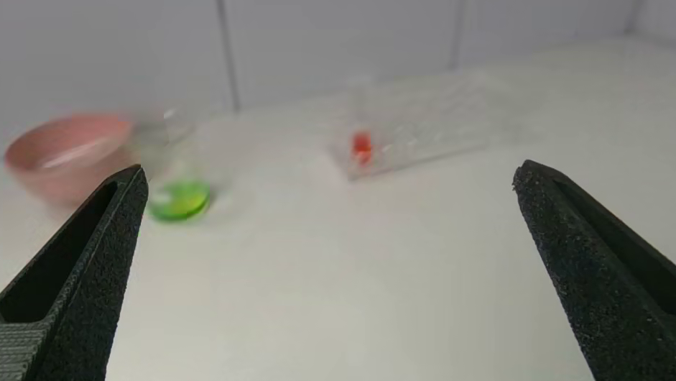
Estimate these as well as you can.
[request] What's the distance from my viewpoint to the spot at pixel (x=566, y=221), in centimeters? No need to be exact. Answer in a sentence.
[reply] Relative to the camera, the spot at pixel (x=566, y=221) sits at a depth of 10 cm.
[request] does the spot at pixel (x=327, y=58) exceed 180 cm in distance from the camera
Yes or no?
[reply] no
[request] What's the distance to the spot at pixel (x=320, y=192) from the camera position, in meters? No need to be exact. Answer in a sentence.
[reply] Seen from the camera, the spot at pixel (x=320, y=192) lies at a depth of 0.55 m.
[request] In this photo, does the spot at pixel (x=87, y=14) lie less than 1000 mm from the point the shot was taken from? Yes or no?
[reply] yes
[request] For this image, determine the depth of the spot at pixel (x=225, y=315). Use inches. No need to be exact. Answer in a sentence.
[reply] Measured from the camera, the spot at pixel (x=225, y=315) is 16 in away.
